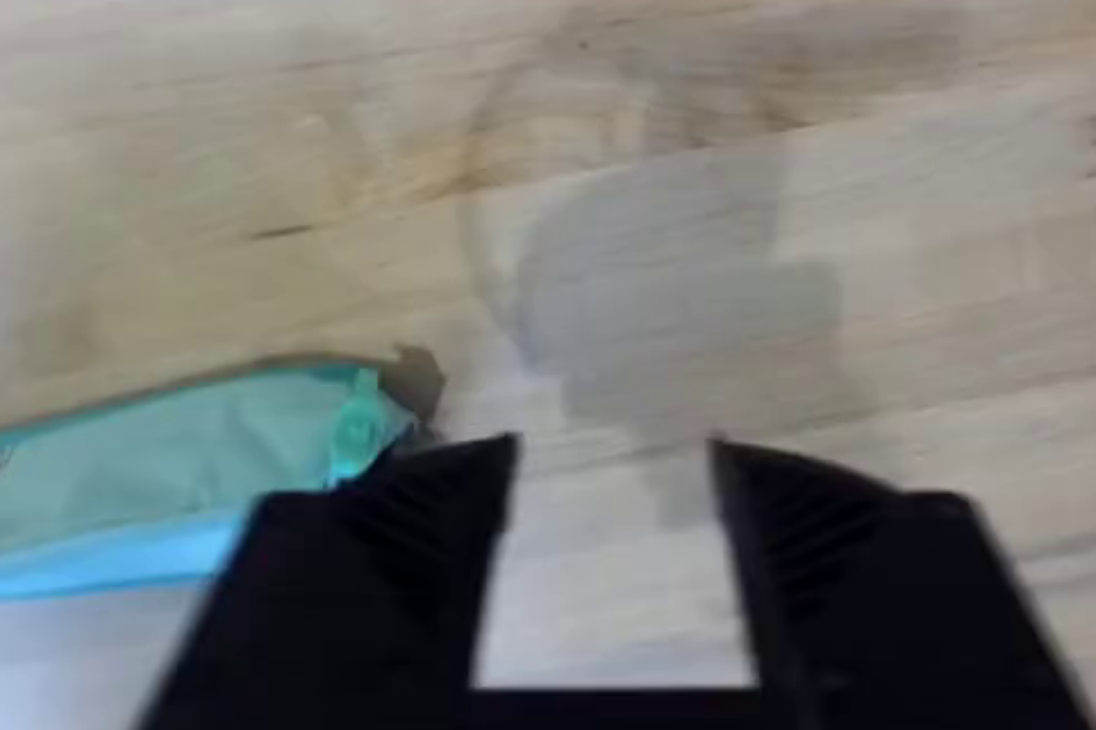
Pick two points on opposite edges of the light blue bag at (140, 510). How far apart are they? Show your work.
Real span: about 8.0 cm
Opposite edges: (116, 405), (156, 580)
Apparent span = sqrt((156 - 116)^2 + (580 - 405)^2) = 180 px
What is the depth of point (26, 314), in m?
0.372
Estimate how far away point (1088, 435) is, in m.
0.395
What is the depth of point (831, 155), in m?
0.362
